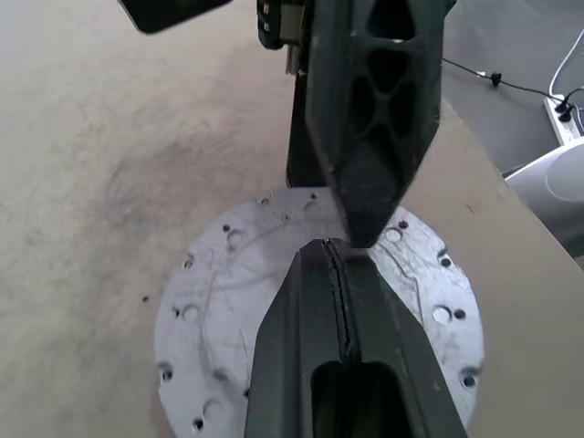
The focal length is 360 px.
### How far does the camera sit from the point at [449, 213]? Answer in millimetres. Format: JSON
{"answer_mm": 153}

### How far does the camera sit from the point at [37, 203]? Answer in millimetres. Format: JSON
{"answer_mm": 174}

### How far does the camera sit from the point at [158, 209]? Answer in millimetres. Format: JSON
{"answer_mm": 165}

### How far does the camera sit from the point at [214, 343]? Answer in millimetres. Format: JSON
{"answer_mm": 98}

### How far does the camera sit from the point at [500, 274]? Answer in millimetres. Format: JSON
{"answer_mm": 138}

